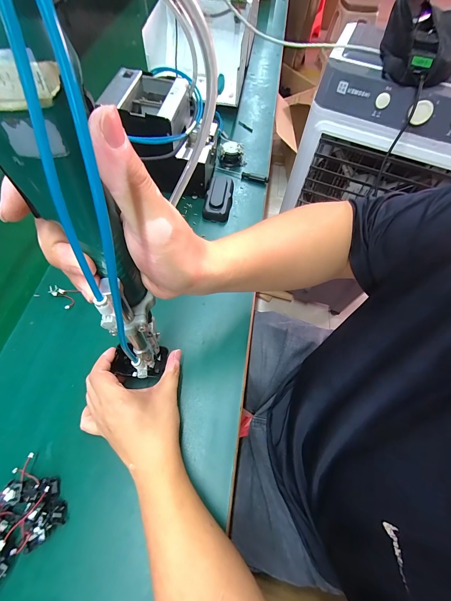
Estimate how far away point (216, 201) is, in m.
0.512
